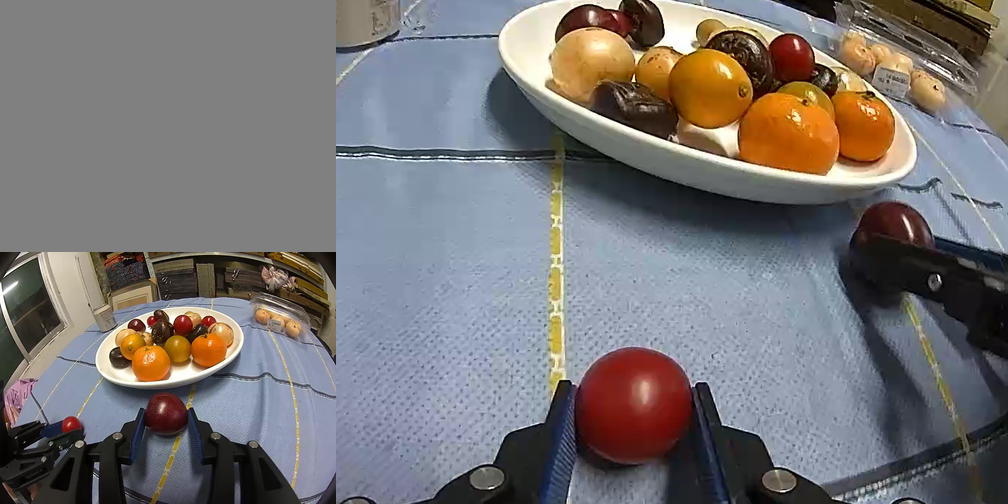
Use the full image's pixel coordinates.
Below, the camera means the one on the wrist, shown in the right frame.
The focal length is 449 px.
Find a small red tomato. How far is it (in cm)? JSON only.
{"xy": [634, 406], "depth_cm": 10.5}
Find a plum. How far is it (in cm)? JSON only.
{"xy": [895, 222], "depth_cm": 16.3}
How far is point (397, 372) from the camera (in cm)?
12.3
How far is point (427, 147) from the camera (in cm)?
19.4
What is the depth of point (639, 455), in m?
0.106
